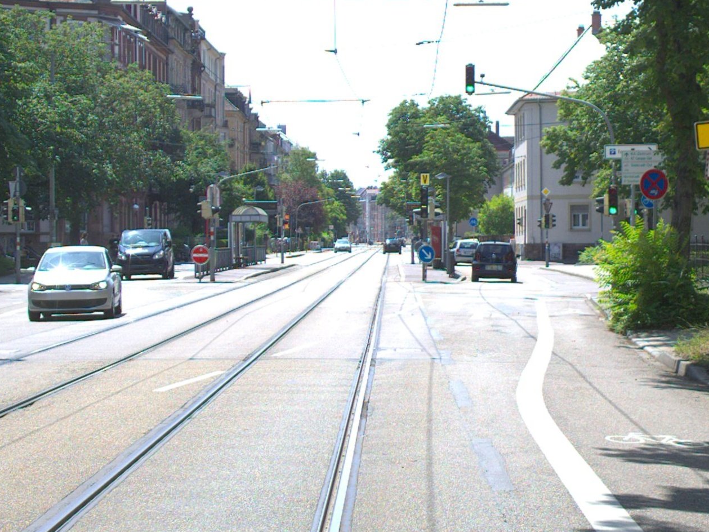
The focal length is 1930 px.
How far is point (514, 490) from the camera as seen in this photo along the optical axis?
37.7ft

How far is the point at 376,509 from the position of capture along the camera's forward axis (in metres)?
10.7

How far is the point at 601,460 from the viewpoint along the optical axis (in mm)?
13325

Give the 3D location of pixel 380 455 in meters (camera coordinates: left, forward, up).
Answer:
(-0.18, 13.32, -1.30)

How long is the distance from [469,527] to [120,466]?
3234 mm

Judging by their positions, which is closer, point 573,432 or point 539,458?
point 539,458

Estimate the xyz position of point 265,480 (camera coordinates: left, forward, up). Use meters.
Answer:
(0.55, 11.98, -1.32)

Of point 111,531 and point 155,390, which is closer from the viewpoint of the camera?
point 111,531

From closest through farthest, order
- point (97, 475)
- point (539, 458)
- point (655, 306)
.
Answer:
1. point (97, 475)
2. point (539, 458)
3. point (655, 306)

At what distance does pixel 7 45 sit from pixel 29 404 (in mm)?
61904

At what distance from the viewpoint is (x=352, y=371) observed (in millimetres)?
21666

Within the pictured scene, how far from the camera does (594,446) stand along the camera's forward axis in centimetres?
1420

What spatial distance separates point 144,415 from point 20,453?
295cm

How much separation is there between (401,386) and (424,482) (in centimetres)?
787

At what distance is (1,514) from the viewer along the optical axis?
34.4ft

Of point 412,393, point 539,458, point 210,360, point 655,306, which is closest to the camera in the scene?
point 539,458

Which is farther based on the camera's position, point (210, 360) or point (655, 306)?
point (655, 306)

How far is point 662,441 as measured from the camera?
1480cm

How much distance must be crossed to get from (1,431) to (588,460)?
464 cm

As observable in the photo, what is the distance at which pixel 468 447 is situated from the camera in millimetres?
13921

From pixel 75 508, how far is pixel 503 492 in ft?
8.36

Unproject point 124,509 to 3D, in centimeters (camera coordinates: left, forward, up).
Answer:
(128, 1071, -134)

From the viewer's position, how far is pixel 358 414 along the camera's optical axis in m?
16.5
